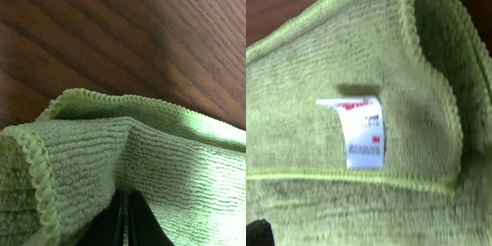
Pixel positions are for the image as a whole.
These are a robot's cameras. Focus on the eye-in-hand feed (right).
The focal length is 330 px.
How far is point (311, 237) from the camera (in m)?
0.15
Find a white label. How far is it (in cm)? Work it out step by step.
Location: (361, 132)
Edges: (349, 96), (353, 168)
Size in pixels = sqrt((353 - 349)**2 + (168 - 96)**2) = 72 px
Actual size ~ 3.1 cm
Distance from the camera = focal length * actual size / size in pixels = 330 * 3.1 / 72 = 14.2 cm
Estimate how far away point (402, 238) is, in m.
0.12
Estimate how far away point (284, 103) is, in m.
0.16
